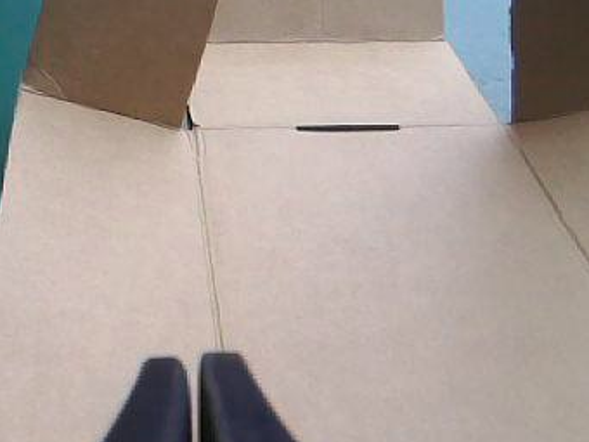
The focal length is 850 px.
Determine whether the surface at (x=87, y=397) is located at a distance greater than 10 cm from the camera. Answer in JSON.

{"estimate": true}

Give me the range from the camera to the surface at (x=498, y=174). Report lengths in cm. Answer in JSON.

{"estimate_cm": 45.5}

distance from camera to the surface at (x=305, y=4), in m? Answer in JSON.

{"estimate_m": 0.527}

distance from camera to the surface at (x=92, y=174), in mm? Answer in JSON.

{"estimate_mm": 405}

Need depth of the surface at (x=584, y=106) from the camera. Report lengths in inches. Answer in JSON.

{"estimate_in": 19.6}

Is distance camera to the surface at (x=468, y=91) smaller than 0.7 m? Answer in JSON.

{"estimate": true}

